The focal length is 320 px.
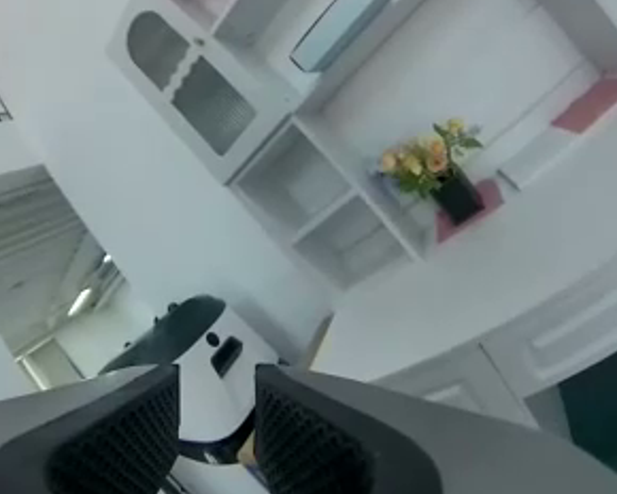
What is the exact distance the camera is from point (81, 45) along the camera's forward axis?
115.0cm

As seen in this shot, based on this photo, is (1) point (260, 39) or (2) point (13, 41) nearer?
(1) point (260, 39)

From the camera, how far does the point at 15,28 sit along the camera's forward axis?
4.014 feet

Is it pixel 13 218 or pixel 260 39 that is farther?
pixel 13 218

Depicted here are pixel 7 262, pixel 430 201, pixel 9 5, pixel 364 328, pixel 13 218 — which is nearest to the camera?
pixel 364 328

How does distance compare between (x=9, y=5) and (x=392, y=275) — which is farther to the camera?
(x=9, y=5)

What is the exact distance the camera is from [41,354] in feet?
16.609

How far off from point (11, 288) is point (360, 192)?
3937 millimetres

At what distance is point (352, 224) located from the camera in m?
1.133

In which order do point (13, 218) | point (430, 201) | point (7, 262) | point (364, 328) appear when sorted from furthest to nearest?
point (7, 262) > point (13, 218) > point (430, 201) > point (364, 328)

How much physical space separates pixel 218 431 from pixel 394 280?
700 millimetres

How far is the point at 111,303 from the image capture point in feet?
17.116

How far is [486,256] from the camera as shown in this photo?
656 millimetres

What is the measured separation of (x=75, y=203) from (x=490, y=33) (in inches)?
85.31

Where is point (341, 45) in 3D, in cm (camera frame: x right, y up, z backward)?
(9.3, 44.9, -65.7)

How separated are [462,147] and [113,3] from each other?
1504 mm

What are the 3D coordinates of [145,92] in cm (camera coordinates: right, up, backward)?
(-51.5, 50.2, -87.4)

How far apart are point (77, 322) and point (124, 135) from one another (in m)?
6.177

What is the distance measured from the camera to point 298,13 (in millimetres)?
876

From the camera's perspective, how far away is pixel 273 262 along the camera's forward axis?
131.7 cm

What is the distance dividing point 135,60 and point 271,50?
1.516ft

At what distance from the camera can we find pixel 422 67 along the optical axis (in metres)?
0.860

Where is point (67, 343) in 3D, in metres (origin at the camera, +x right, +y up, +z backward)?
(-5.082, -2.300, -5.661)
